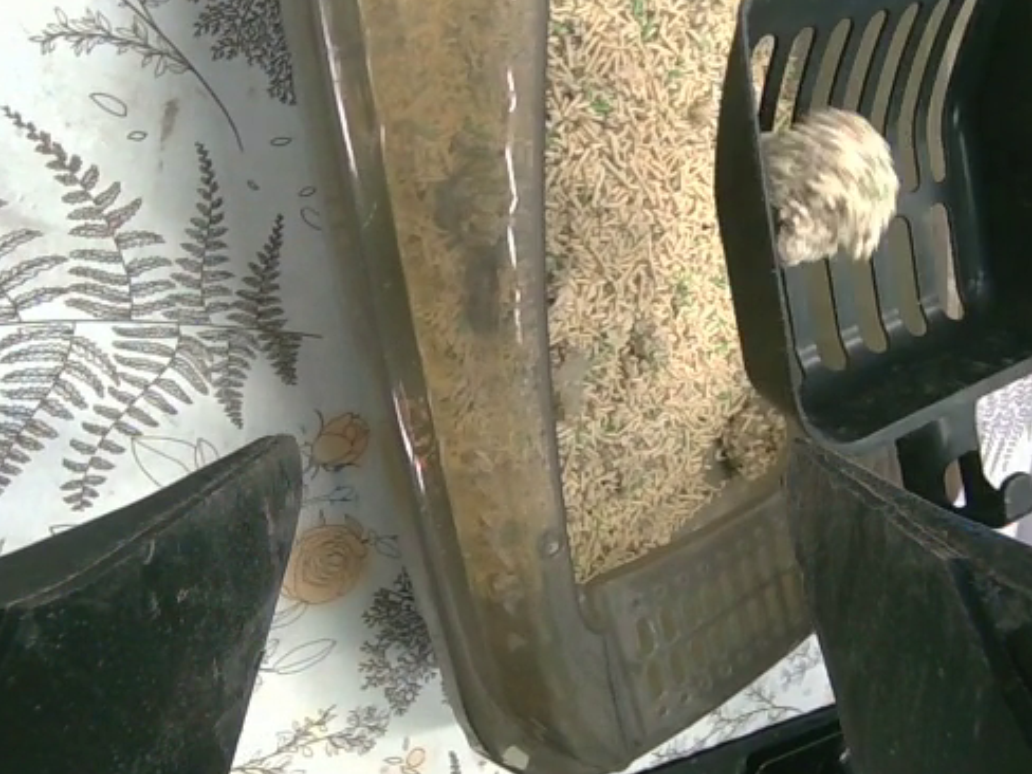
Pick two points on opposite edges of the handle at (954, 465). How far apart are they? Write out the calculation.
Physical size ≈ 3.0 cm
Opposite edges: (925, 428), (1003, 525)
Size in pixels = sqrt((1003 - 925)^2 + (525 - 428)^2) = 124 px
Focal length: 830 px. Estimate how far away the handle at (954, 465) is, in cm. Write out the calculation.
Depth = focal length * physical size / size in pixels = 830 * 3.0 / 124 = 20.1 cm
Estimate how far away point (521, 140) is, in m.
0.17
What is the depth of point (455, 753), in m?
0.31
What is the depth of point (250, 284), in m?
0.23
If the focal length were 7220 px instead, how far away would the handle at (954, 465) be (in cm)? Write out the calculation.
Depth = focal length * physical size / size in pixels = 7220 * 3.0 / 124 = 174.7 cm
